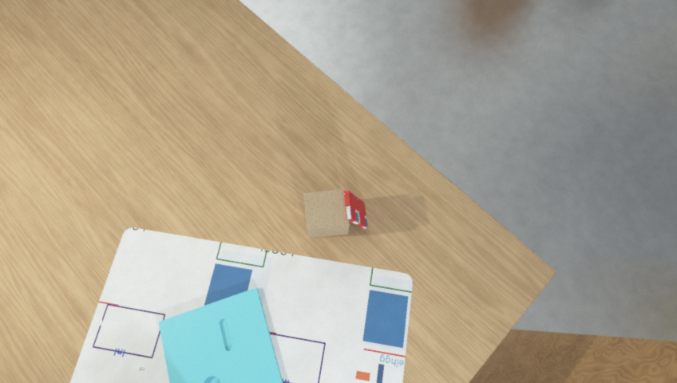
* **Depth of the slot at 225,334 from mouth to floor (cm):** 0.4
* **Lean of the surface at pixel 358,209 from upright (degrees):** 22
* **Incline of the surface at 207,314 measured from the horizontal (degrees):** 0
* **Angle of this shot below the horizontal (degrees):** 71
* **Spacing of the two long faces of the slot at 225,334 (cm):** 1.2
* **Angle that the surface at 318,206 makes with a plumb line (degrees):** 90
